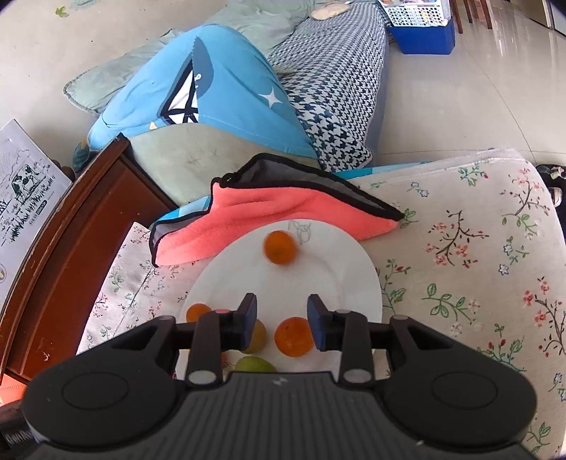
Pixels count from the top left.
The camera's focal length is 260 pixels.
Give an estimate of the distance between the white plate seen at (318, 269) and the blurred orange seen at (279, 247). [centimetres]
About 4.3 cm.
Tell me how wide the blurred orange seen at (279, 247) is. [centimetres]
About 3.5 cm.
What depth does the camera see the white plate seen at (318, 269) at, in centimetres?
About 22.8 cm.
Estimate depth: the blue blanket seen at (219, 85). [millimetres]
About 263 mm.
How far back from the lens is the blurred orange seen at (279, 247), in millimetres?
About 247 mm.
